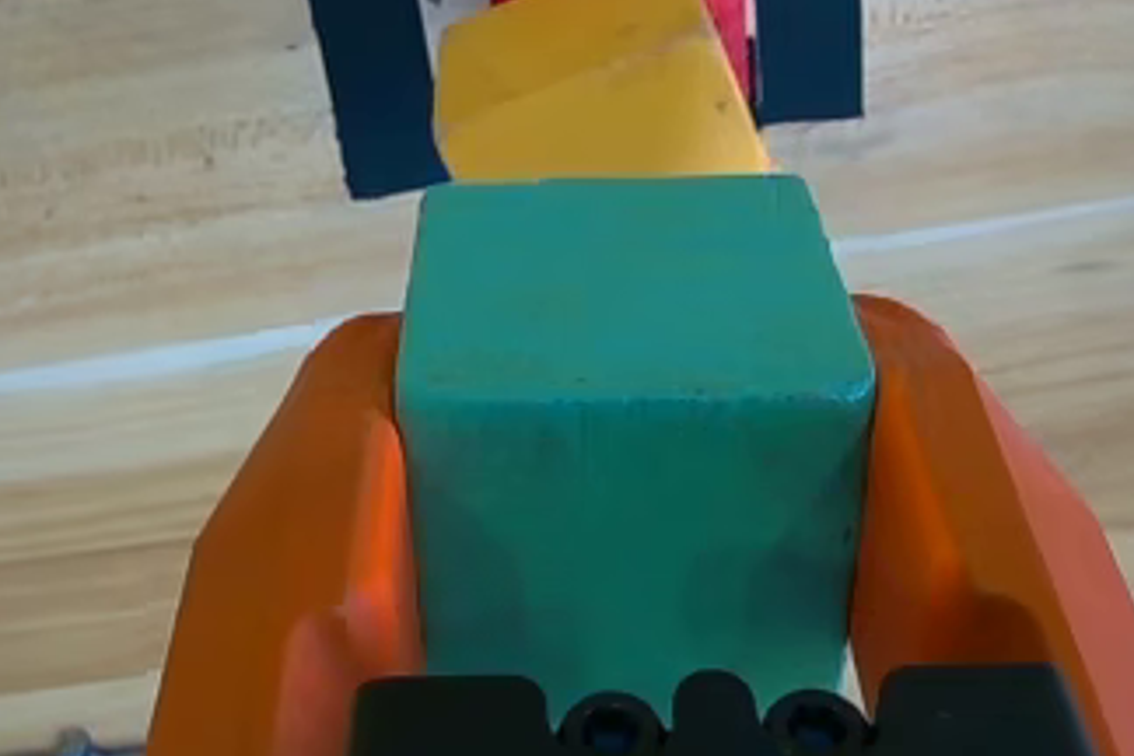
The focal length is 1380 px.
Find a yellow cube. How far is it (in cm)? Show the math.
Location: (596, 75)
Opposite edges: (447, 157), (722, 53)
Apparent span = √((722 − 447)² + (157 − 53)²) = 294 px
Actual span ≈ 3.8 cm
Depth = focal length × actual span ÷ apparent span = 1380 × 3.8 ÷ 294 = 17.8 cm
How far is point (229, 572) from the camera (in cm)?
10.3
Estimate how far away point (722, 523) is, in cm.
12.3
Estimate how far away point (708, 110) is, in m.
0.178
